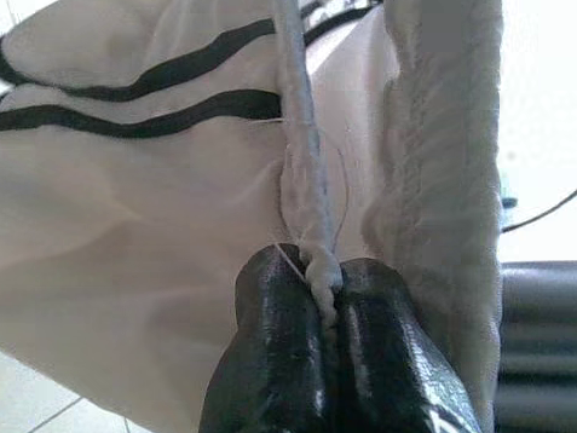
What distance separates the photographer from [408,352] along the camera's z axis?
0.065 metres

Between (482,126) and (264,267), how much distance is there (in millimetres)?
52

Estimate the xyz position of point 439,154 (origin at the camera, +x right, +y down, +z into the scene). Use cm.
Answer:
(3.0, -1.2, 10.1)

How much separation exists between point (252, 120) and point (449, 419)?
87 mm

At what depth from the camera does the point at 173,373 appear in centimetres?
11.4

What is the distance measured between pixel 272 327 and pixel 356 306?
1.4 centimetres

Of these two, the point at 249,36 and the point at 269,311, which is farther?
the point at 249,36

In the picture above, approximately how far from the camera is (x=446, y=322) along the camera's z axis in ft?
0.292

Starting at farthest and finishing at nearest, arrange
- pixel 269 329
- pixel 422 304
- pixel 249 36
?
pixel 249 36 → pixel 422 304 → pixel 269 329

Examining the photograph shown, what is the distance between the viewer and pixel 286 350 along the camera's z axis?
6.3 cm

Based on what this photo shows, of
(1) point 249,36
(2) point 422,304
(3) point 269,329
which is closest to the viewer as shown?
(3) point 269,329

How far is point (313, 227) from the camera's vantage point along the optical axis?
8.7 centimetres

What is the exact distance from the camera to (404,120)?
0.357 feet

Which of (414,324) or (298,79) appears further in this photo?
(298,79)

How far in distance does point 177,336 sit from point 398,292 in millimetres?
61

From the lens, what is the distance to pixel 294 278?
0.077m

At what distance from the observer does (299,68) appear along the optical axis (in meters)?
0.109

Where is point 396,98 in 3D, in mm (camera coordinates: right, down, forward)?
(24, -27, 113)

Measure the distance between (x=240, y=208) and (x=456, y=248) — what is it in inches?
1.96

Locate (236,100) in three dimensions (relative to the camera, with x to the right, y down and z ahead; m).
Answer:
(-0.014, -0.030, 0.130)

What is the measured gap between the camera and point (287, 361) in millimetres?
62

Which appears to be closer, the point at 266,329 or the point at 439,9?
the point at 266,329

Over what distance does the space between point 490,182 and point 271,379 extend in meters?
0.058
